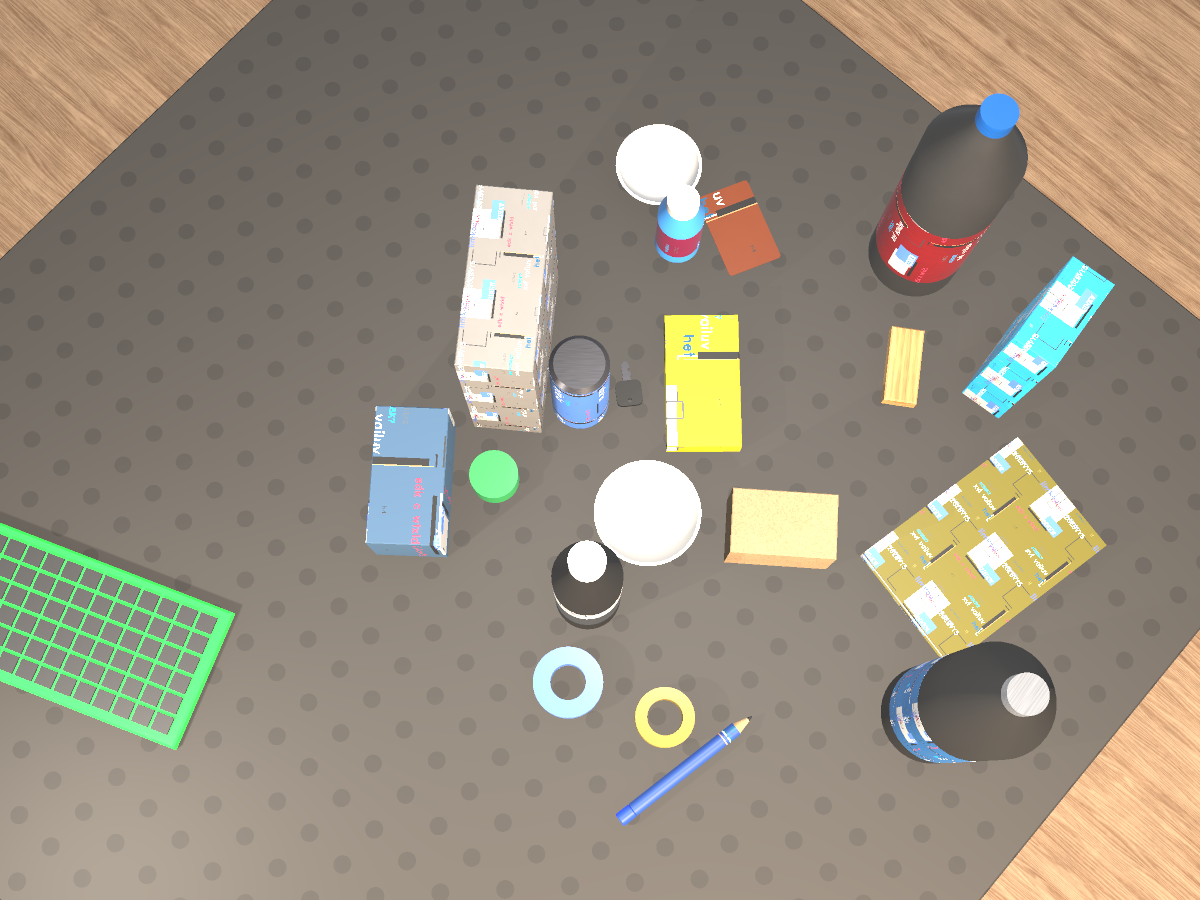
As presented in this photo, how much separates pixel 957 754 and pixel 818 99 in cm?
66.8

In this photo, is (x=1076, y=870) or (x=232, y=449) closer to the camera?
(x=232, y=449)

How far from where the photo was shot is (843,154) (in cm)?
145.6

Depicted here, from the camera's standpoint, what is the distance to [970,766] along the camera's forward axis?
132.8cm

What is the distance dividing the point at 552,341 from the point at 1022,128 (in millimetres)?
1355

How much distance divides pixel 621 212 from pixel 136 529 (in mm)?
548

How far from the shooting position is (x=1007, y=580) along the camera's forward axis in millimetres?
1350

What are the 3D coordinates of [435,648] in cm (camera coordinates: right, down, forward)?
(-15.0, 18.1, 134.9)

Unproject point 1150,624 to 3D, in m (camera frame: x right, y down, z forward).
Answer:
(0.505, 0.160, 1.357)

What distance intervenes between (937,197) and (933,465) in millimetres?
286

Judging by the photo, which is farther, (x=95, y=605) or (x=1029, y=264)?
(x=1029, y=264)

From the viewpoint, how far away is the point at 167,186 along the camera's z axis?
144.5cm

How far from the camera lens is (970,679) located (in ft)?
3.571

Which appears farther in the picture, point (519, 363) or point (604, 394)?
point (604, 394)

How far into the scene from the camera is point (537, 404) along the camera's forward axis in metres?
1.287

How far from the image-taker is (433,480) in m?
1.312

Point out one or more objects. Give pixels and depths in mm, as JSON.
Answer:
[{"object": "marker", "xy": [681, 771], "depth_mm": 1313}]

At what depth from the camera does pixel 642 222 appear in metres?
1.440
